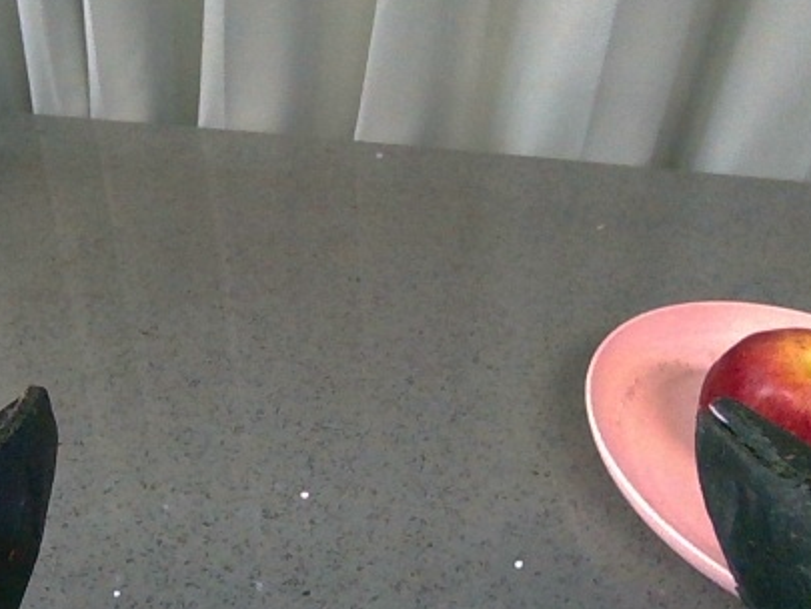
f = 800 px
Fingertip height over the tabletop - 23 centimeters.
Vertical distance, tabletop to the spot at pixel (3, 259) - 0 centimeters.
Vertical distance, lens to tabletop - 31 centimeters.
